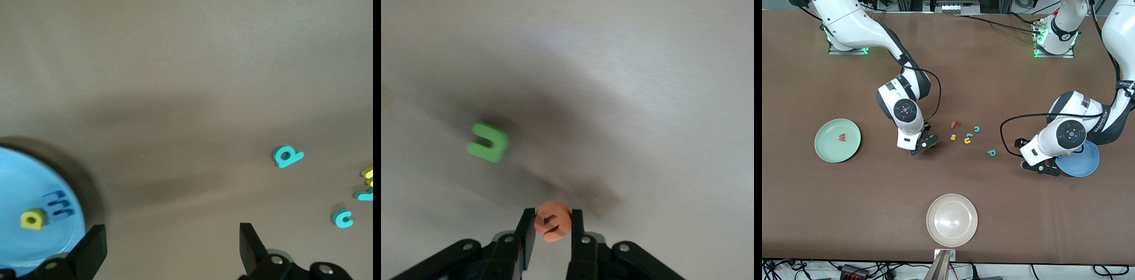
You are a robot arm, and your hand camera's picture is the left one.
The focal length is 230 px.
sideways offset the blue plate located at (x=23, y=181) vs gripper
190 millimetres left
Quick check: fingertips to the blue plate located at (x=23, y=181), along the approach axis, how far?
108 millimetres
